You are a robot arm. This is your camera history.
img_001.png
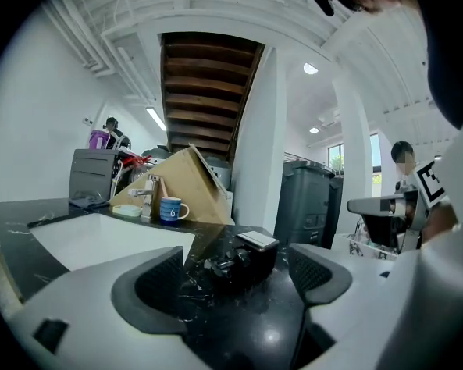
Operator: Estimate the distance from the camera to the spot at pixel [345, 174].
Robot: Approximately 0.883 meters.
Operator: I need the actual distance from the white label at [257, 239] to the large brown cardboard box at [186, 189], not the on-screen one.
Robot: Approximately 0.358 meters.
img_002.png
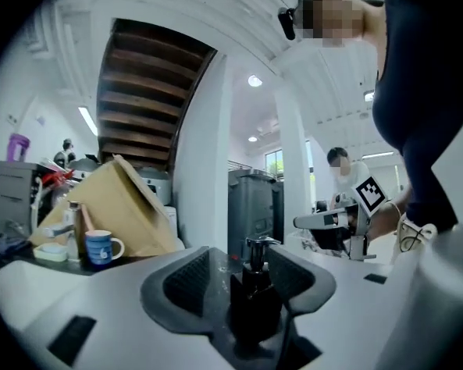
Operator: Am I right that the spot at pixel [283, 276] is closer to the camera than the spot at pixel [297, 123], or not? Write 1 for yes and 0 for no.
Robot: 1
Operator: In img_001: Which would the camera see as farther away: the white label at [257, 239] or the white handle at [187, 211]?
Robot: The white handle.
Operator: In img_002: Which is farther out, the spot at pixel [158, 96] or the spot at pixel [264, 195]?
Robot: The spot at pixel [158, 96].
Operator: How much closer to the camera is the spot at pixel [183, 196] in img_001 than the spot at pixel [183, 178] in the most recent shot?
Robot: 1.071 meters.
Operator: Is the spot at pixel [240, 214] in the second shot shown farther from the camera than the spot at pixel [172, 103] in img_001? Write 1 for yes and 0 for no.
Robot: 0
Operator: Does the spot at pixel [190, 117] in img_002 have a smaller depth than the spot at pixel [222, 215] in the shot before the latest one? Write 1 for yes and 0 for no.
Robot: 0
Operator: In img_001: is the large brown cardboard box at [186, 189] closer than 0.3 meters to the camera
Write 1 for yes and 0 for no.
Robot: 0
